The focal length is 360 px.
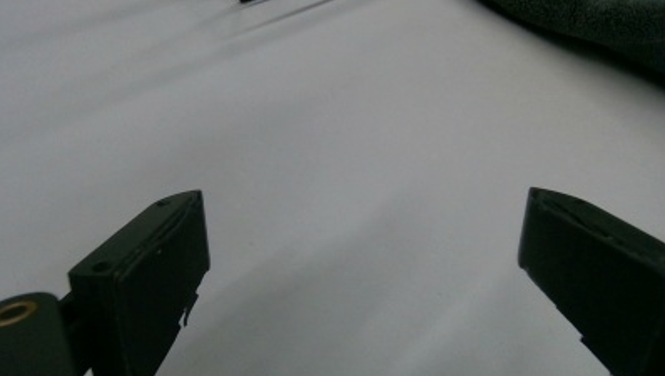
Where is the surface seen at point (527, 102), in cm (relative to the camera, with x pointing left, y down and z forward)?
(-10.6, -4.7, 19.9)

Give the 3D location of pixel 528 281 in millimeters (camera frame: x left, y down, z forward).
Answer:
(-76, 36, 142)

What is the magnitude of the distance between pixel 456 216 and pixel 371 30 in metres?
0.128

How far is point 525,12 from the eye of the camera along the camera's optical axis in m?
0.237

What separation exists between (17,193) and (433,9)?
24.7 centimetres

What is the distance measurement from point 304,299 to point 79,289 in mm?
81

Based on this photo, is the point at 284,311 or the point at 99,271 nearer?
the point at 99,271

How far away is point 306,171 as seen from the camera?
160 millimetres

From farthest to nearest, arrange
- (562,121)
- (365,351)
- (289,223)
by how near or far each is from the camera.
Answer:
(562,121) → (289,223) → (365,351)

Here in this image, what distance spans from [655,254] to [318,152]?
0.123 metres

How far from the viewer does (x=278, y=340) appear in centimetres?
12.1

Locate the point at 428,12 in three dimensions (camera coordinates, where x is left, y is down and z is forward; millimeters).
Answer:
(-63, -115, 236)

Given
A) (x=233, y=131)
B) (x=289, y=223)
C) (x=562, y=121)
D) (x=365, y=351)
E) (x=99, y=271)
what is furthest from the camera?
(x=562, y=121)

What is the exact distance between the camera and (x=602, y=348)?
2.83 inches

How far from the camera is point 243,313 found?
12.5cm

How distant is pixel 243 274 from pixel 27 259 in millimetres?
76

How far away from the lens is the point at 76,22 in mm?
197

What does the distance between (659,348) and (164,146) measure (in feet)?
0.550

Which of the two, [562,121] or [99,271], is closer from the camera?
[99,271]

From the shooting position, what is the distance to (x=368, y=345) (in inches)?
4.86

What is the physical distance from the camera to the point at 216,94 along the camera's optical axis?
17.8 centimetres

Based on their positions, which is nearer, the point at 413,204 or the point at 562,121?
the point at 413,204

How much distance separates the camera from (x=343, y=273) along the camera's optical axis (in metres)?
0.136
